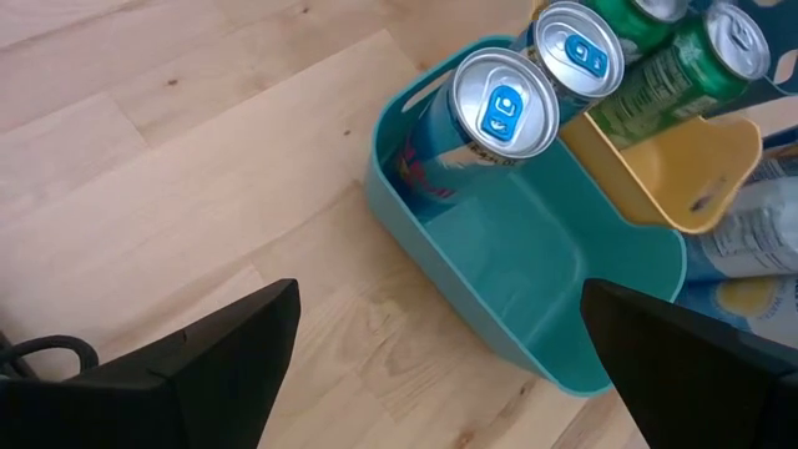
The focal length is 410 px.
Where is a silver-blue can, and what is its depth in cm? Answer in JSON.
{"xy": [486, 125], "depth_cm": 17.3}
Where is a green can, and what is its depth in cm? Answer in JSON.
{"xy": [641, 19], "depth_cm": 24.4}
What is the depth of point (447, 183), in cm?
21.2
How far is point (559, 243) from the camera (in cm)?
33.6
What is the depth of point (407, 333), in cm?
28.3
